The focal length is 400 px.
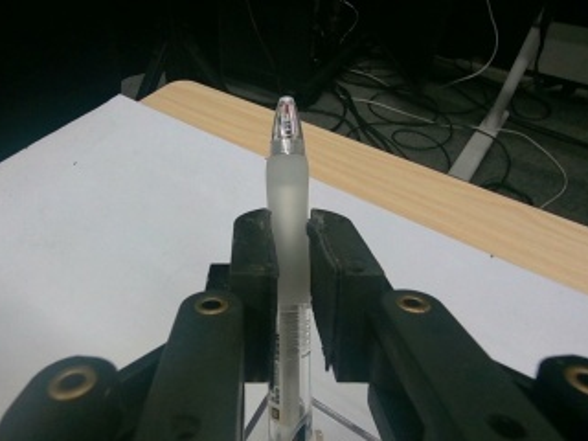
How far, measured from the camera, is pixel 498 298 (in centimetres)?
27.8

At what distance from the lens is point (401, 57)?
4.887ft

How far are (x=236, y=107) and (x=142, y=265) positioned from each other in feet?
0.808

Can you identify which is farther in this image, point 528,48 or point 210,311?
point 528,48

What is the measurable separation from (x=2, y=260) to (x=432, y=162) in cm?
132.2

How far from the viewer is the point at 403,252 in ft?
0.986

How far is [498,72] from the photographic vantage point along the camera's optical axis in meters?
1.732

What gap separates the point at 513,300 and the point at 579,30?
4.308ft

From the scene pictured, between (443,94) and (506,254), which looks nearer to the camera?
(506,254)

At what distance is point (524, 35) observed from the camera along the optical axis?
5.309 ft

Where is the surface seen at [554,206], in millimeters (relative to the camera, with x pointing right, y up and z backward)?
(782, 42, -1286)

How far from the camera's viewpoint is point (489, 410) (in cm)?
5.1

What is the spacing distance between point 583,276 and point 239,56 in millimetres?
1324

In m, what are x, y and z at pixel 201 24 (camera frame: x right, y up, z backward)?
(-0.316, 0.665, -1.325)

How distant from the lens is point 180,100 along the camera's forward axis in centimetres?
46.3

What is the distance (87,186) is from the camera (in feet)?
1.083

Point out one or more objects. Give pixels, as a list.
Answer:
- clear plastic pen (289, 193)

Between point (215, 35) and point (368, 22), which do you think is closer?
point (215, 35)
